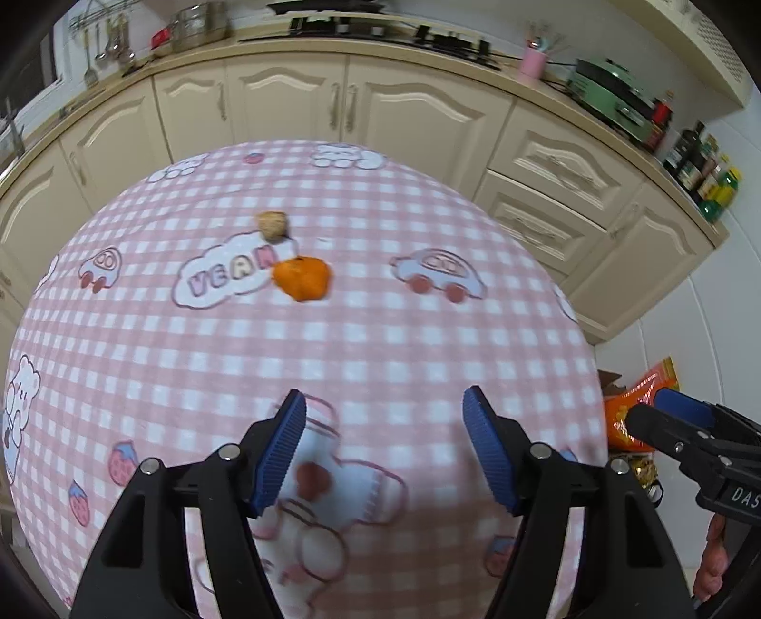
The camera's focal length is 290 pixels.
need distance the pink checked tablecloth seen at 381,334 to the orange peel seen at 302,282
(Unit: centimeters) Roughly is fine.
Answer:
The 3D distance between the pink checked tablecloth seen at 381,334 and the orange peel seen at 302,282 comes to 6 cm.
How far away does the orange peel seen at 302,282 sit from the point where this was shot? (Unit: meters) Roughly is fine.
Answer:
The orange peel seen at 302,282 lies at roughly 0.18 m from the camera.
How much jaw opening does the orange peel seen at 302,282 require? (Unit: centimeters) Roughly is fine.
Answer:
To fit around the orange peel seen at 302,282, the fingers should spread 4 cm.
